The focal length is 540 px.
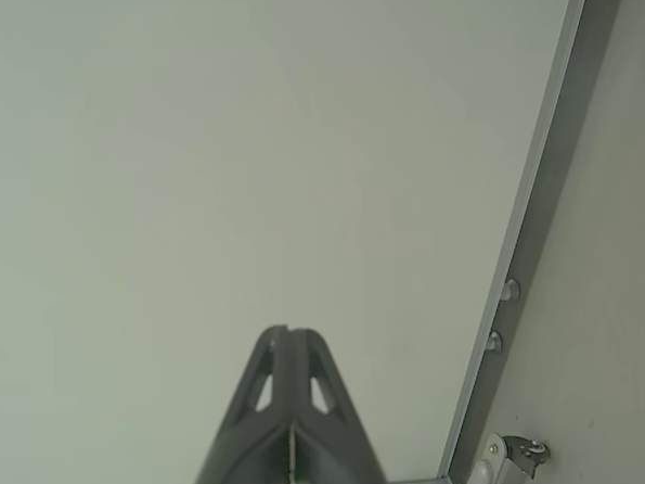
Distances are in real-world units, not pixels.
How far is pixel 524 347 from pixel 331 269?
433mm

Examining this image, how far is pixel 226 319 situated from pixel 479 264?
1.436 ft

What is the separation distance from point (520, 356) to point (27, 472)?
0.957 metres

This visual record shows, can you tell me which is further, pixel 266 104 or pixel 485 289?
pixel 485 289

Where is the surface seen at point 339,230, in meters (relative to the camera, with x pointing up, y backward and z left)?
(0.017, -0.858, -0.024)

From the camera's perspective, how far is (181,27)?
27.07 inches

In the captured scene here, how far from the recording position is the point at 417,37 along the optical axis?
766 millimetres

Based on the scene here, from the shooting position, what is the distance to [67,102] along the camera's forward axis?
0.685m

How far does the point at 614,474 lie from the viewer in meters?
0.784

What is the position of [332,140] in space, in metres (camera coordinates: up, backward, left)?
(0.137, -0.794, -0.010)

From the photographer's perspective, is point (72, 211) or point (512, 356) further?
point (512, 356)

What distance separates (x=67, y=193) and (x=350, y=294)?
45.8 cm

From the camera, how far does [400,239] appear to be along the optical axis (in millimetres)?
894

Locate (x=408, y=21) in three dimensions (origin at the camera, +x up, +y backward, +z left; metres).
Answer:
(0.272, -0.754, -0.104)

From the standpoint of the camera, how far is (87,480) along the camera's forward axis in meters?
0.945

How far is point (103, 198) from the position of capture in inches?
29.24

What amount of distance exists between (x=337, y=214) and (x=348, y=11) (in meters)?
0.264

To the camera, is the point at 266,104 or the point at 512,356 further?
the point at 512,356

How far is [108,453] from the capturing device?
92.8 cm

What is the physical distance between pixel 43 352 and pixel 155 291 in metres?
0.207

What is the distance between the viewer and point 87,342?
2.698ft
